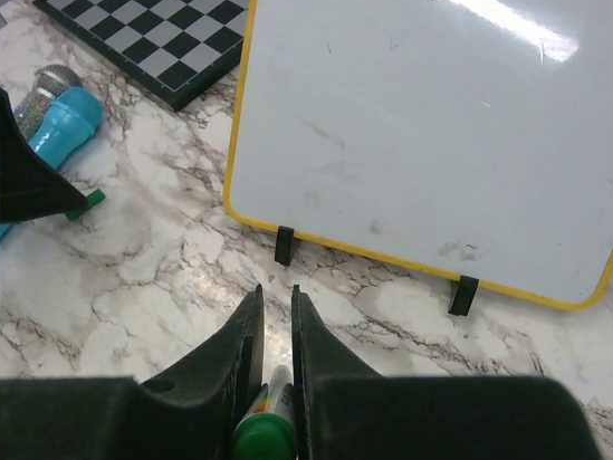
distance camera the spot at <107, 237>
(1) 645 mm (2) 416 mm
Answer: 2
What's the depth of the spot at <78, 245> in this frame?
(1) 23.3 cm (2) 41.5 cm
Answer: 2
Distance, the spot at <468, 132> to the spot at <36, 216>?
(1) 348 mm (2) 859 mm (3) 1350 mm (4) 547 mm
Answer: 1
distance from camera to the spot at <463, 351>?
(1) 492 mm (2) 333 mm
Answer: 2
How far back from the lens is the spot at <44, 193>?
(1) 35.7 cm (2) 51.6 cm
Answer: 1
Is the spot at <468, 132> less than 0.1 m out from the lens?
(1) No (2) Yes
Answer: 1
